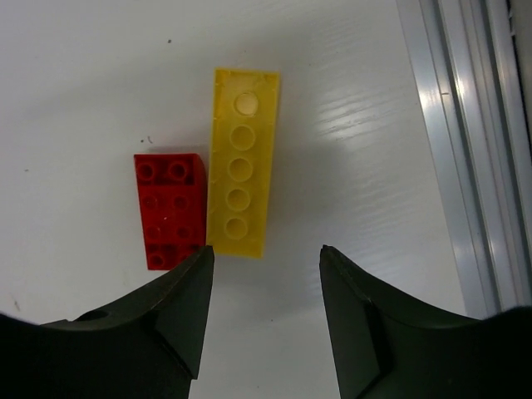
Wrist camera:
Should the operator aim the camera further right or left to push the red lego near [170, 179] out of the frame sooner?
right
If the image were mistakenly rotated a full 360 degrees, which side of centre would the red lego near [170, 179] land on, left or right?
left
